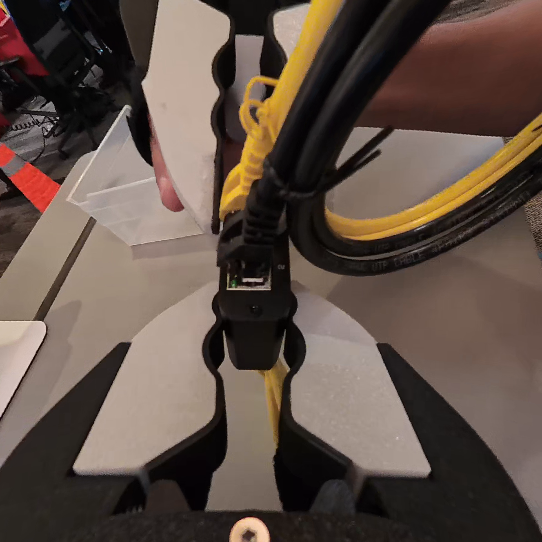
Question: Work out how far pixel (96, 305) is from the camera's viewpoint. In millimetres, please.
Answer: ~431 millimetres

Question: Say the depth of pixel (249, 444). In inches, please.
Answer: ~10.1 inches

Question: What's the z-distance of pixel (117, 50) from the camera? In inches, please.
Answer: ~128.8 inches

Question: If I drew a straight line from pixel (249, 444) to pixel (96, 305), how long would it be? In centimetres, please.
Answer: ~29.6 centimetres

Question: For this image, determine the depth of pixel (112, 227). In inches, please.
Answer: ~17.8 inches

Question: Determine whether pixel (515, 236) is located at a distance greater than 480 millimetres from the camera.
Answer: No

